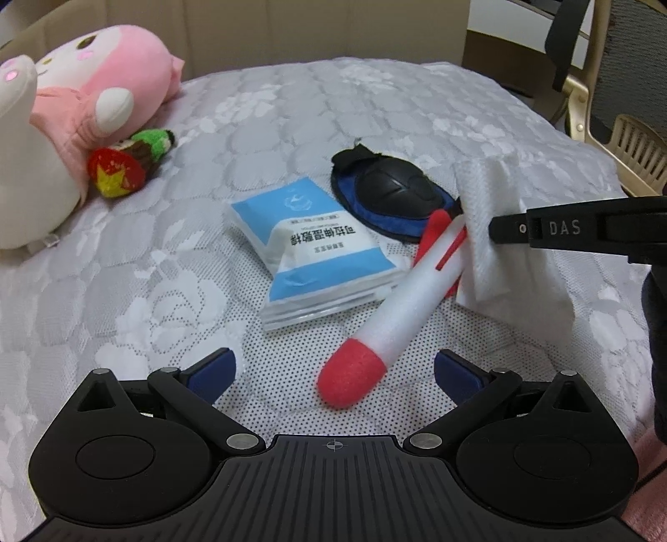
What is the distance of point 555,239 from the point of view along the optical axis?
0.113 m

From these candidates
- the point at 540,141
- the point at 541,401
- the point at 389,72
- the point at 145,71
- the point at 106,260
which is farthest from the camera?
the point at 389,72

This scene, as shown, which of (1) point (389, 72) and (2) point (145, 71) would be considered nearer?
(2) point (145, 71)

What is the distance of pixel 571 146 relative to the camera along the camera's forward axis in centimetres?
40.0

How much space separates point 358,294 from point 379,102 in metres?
0.368

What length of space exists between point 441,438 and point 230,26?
76.5 centimetres

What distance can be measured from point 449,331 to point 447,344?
1.0 cm

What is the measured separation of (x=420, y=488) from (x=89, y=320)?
261 millimetres

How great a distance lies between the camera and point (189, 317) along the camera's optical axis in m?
0.205

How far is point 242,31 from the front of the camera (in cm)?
50.8

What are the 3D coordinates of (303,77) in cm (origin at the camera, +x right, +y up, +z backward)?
(-5.7, 37.0, -49.7)

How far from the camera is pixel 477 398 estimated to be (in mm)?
77

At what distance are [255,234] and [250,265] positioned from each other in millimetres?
41

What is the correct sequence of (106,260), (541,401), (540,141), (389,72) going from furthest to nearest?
(389,72) → (540,141) → (106,260) → (541,401)

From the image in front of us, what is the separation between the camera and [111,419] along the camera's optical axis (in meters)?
0.057

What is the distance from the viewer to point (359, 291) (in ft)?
0.648

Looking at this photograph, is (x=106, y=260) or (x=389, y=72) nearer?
(x=106, y=260)

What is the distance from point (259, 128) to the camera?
37.2cm

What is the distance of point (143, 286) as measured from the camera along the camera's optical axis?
0.717 feet

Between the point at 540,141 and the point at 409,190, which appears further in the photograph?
the point at 540,141

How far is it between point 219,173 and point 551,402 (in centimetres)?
34.0

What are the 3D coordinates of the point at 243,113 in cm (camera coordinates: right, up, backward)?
(-13.3, 23.9, -40.2)

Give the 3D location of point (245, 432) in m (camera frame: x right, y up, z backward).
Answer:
(-0.021, -0.037, -0.065)
